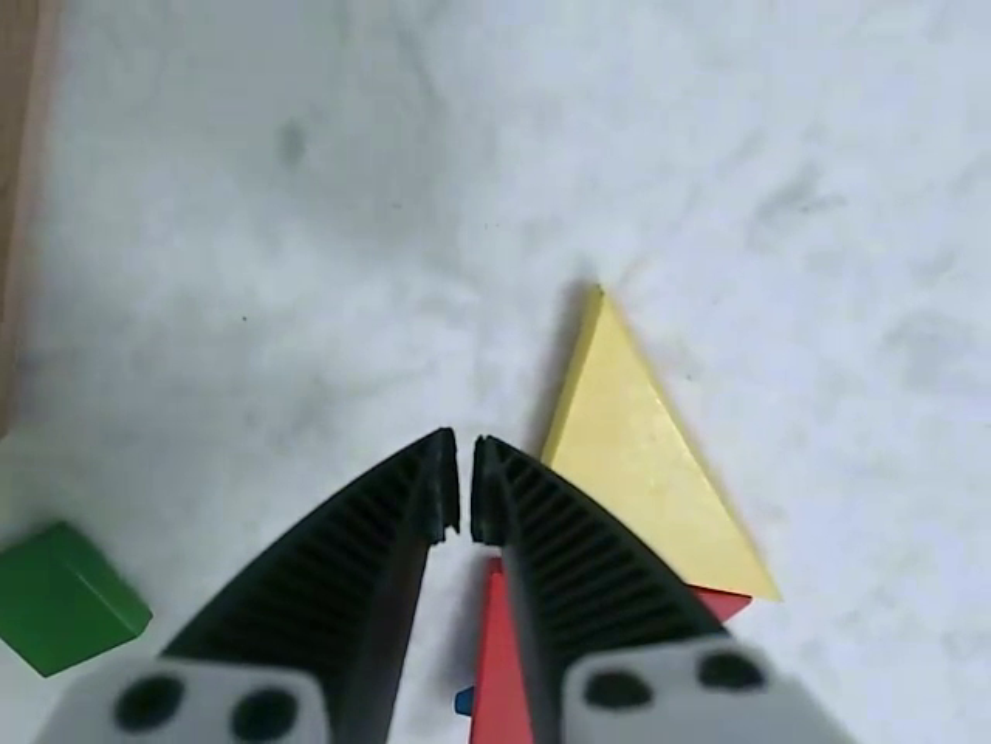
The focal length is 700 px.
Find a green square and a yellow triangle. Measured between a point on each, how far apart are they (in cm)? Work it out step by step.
Green square: pixel (61, 595), depth ≈ 17.5 cm
Yellow triangle: pixel (644, 456), depth ≈ 15.5 cm
Difference across the image ≈ 14.7 cm
Depth difference = 17.5 - 15.5 = 2.0 cm
Distance = sqrt(difference across the image^2 + depth difference^2) = sqrt(14.7^2 + 2.0^2) = 14.8 cm
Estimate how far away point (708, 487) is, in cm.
15.8
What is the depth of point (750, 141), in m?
0.136
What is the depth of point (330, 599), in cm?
9.1
